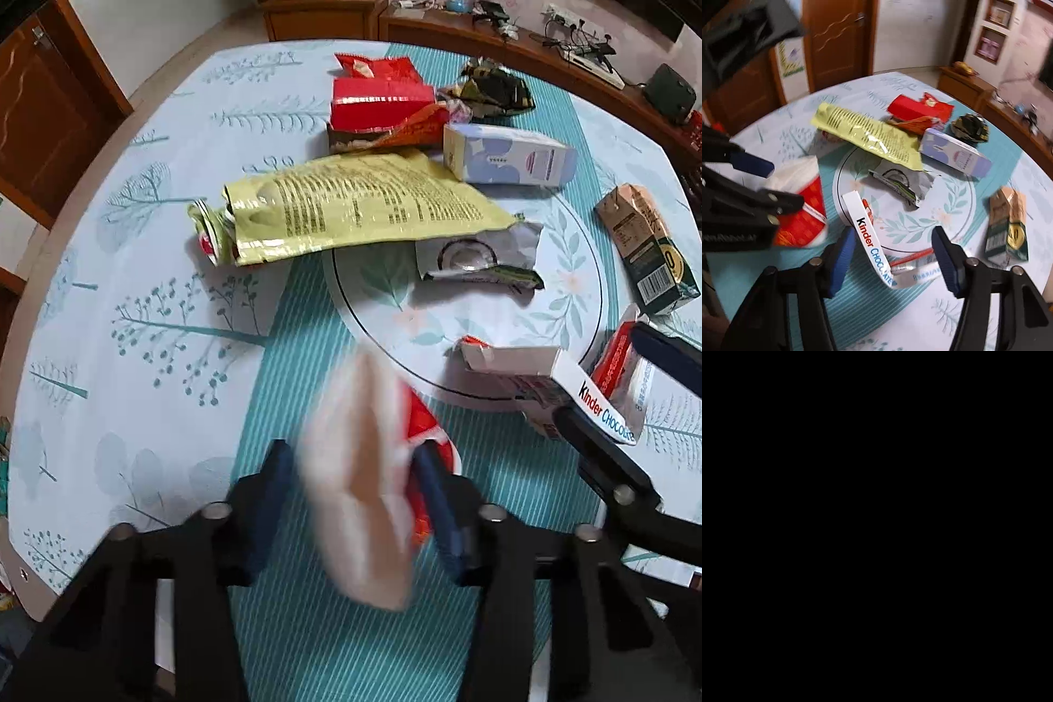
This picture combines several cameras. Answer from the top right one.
1. What distance separates the white Kinder Chocolate box at <871, 240> from the camera? I need it in cm. Answer in JSON.
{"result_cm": 11.3}
2. need distance the white Kinder Chocolate box at <871, 240> to the low wooden cabinet at <1028, 135>
I need it in cm. Answer in JSON.
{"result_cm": 154.9}
3. Is the low wooden cabinet at <1028, 135> further away from the camera than the spot at <812, 140>? Answer in JSON.
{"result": true}
4. quick check: the spot at <880, 139> or the spot at <868, 295> closer to cam? Answer in JSON.
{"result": "spot at <868, 295>"}
5. What is the depth value of the spot at <862, 285>? I need it in cm. Answer in JSON.
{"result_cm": 14.3}
6. Give me the range from the camera to the spot at <951, 169>. I need it in cm. Answer in JSON.
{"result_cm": 23.5}
